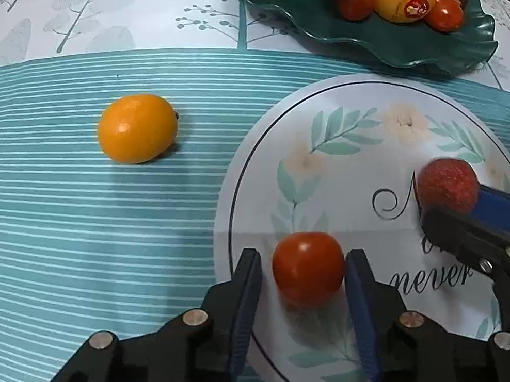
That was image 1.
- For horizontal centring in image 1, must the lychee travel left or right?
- Left
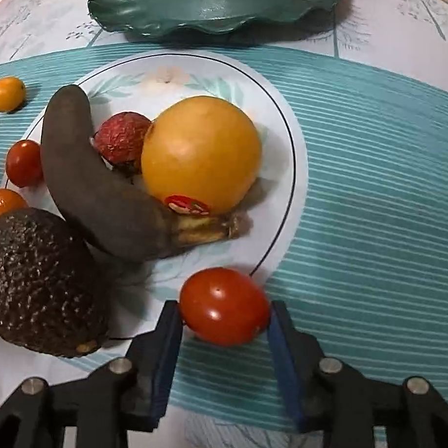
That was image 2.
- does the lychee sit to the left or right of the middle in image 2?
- Left
